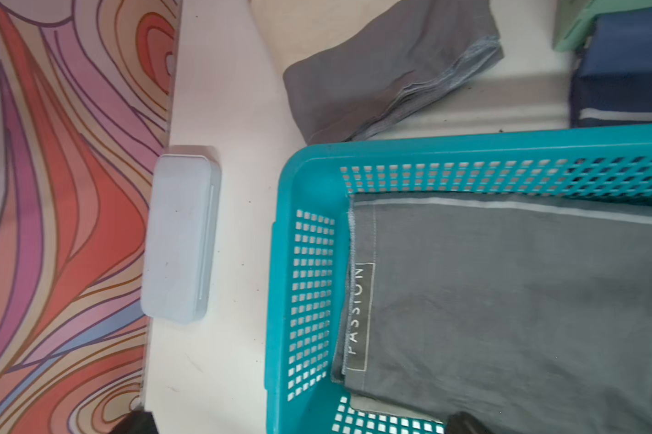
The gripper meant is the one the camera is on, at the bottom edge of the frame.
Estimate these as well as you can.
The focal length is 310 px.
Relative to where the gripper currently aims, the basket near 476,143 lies 0.13 m to the right and 0.06 m up.
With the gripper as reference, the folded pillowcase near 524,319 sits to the right.
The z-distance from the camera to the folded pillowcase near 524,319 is 0.28 m.
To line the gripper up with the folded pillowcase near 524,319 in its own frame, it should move 0.21 m to the right and 0.09 m down.
